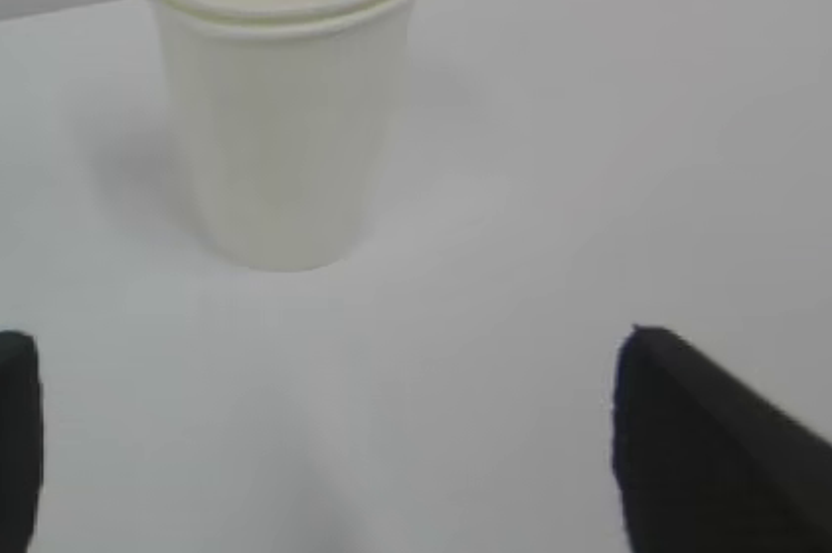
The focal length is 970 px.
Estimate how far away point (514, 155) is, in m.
0.311
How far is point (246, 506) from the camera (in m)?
0.206
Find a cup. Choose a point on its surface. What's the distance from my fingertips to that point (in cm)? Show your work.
Where the fingertips would meet: pixel (330, 400), depth ≈ 12.0 cm
Cup: pixel (285, 76), depth ≈ 22.4 cm
Forward = object depth − fingertip depth = 22.4 − 12.0 = 10.4 cm
Right of the fingertips ≈ -0.8 cm
Down from the fingertips ≈ -4.8 cm
Distance = √(forward² + right² + down²) = √(10.4² + (-0.8)² + (-4.8)²) = 11.5 cm
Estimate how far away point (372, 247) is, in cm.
27.5
